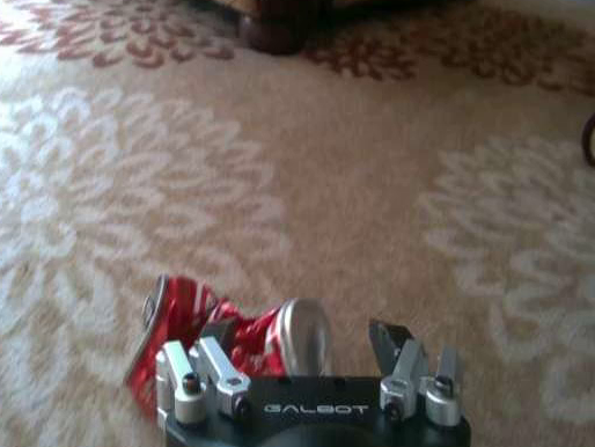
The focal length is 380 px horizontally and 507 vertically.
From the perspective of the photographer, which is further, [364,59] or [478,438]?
[364,59]

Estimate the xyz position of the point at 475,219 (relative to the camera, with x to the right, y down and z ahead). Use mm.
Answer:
(173, -3, 372)

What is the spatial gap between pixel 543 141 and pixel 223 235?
0.445 meters

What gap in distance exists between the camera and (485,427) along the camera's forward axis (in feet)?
0.754

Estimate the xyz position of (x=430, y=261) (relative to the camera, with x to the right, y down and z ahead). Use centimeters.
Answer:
(11.2, 2.4, 32.5)

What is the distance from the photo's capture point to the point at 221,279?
0.940 feet

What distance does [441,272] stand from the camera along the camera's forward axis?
0.316 m

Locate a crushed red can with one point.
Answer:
(239, 334)

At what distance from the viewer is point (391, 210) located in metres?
0.368

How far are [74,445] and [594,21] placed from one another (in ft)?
4.611

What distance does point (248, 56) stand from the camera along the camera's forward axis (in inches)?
24.51

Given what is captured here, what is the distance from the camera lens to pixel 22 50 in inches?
21.47

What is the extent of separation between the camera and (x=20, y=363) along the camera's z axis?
0.731 ft

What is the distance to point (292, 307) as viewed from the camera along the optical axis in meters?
0.210

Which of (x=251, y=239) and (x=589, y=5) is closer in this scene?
(x=251, y=239)

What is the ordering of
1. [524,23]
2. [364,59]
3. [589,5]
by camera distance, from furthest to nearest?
1. [589,5]
2. [524,23]
3. [364,59]

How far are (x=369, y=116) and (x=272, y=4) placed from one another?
223 millimetres

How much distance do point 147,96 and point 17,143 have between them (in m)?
0.153
